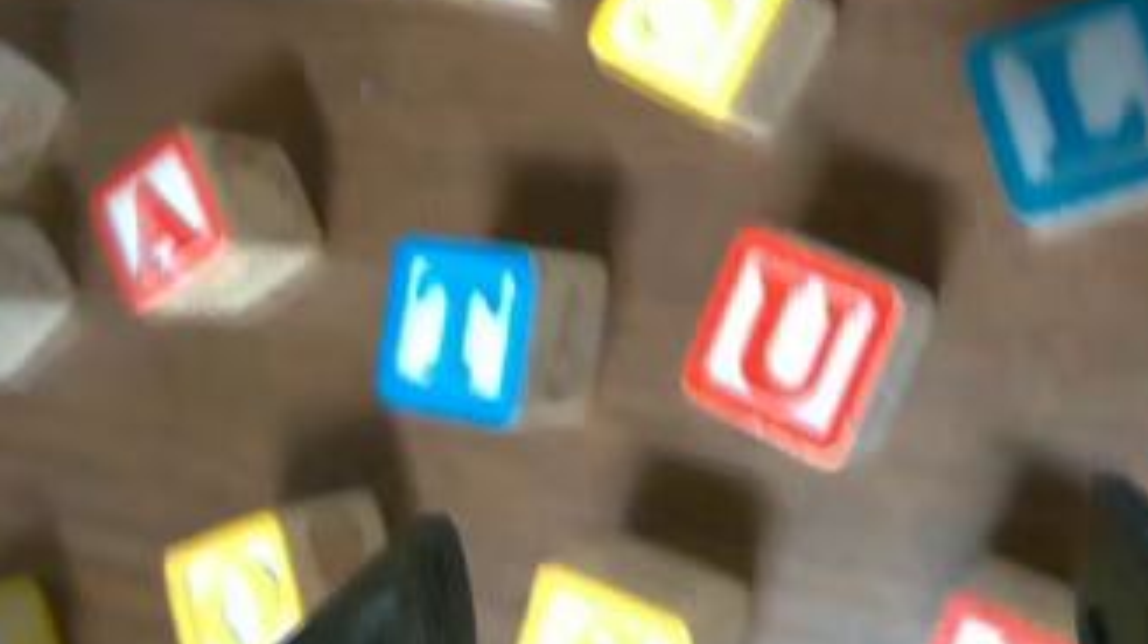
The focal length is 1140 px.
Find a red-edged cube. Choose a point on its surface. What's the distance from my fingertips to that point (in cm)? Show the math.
Where the fingertips would meet: at (738, 597), depth ~ 9.5 cm
Red-edged cube: at (204, 218), depth ~ 23.0 cm
Forward = object depth - fingertip depth = 23.0 - 9.5 = 13.5 cm
Right of the fingertips ~ -10.9 cm
Down from the fingertips ~ -2.7 cm
Distance = sqrt(forward**2 + right**2 + down**2) = sqrt(13.5**2 + (-10.9)**2 + (-2.7)**2) = 17.6 cm
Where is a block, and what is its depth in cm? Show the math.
Pixel: (810, 337)
Edge pixels: (766, 442), (842, 258)
Size in the image = sqrt((842 - 766)**2 + (442 - 258)**2) = 199 px
Actual size ~ 3.3 cm
Depth = focal length * actual size / size in the image = 1140 * 3.3 / 199 = 18.9 cm
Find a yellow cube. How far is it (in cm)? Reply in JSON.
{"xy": [708, 29], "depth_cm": 19.6}
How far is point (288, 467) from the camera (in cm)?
25.3
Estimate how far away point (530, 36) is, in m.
0.244
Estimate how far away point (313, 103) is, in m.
0.262
